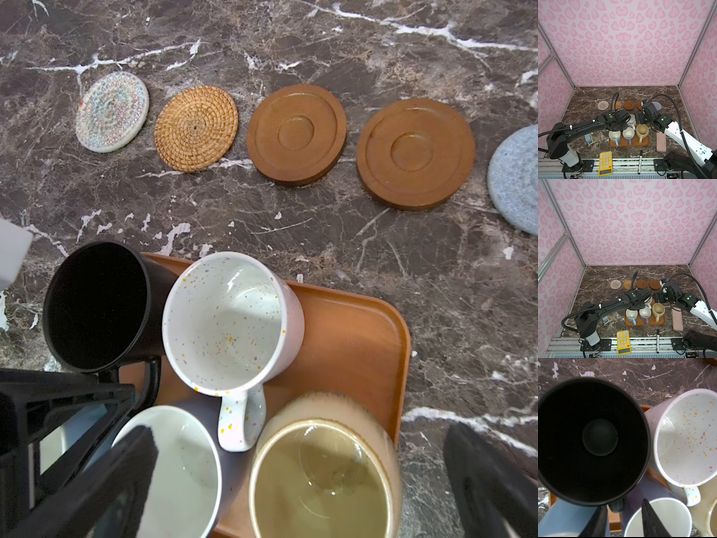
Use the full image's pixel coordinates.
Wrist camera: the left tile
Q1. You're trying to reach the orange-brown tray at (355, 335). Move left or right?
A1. right

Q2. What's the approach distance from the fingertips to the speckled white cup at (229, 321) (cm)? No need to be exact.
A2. 18 cm

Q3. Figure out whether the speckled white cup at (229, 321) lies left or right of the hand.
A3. left

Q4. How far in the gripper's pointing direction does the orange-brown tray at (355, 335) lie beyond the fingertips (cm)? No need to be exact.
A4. 16 cm

